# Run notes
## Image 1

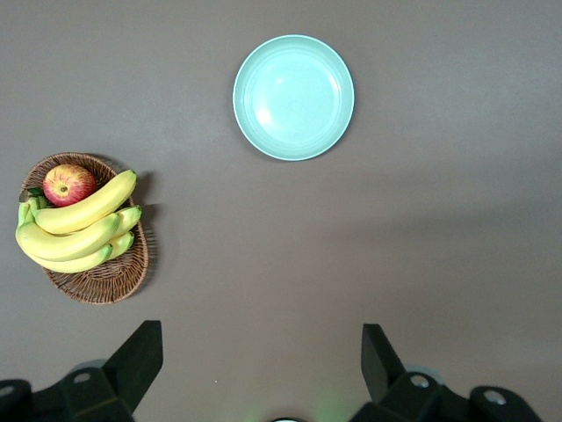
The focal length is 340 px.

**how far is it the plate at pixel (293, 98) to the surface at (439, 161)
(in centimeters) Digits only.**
27.7

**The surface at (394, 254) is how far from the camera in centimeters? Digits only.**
62.7

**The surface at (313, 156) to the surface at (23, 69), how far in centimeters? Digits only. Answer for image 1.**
51.7

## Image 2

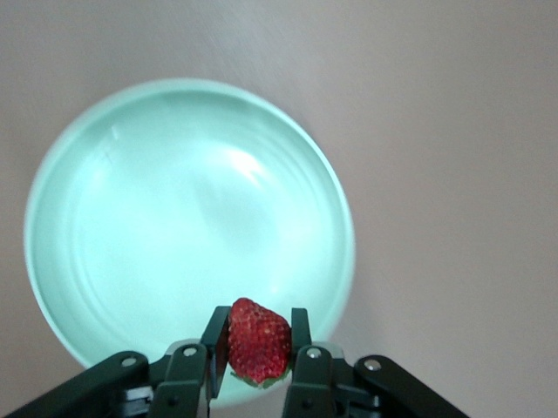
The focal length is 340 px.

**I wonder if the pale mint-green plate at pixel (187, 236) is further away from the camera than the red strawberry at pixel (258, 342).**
Yes.

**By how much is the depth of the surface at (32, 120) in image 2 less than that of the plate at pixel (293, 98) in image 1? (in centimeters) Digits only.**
35.3

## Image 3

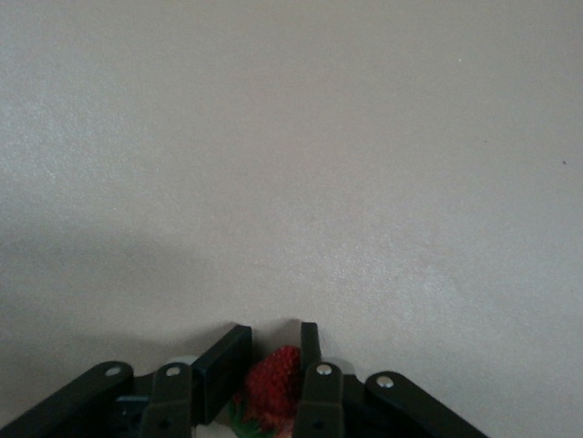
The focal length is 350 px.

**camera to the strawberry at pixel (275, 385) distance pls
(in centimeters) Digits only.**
13.2

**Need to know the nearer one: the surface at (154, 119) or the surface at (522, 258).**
surface at (154, 119)

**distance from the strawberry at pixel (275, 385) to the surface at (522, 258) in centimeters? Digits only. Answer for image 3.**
14.8

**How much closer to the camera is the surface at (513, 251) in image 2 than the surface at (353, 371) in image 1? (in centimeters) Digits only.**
43.9

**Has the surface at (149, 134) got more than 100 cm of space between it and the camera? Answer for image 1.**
No.

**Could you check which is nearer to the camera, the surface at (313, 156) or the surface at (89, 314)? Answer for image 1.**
surface at (313, 156)

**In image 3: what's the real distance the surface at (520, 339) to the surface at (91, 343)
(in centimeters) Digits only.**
20.5

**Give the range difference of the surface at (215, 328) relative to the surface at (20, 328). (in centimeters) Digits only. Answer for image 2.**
-9.4

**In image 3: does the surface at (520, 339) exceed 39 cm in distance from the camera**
No.

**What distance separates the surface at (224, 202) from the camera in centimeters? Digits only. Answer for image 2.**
22.4

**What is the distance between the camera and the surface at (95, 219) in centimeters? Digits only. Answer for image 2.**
22.0

